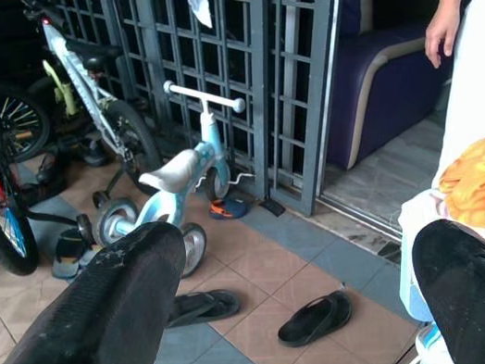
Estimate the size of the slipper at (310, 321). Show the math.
Actual size ≈ 22.5 cm
Endpoints: (278, 338), (350, 302)
Size in pixels = √((350 - 278)² + (338 - 302)²) = 80 px
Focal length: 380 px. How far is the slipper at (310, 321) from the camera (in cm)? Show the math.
Distance from the camera = focal length × actual size / size in pixels = 380 × 22.5 / 80 = 106.9 cm
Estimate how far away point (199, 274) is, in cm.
115.7
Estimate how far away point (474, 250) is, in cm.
8.0
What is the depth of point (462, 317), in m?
0.081
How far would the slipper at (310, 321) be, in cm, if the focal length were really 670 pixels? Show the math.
Distance from the camera = focal length × actual size / size in pixels = 670 × 22.5 / 80 = 188.4 cm
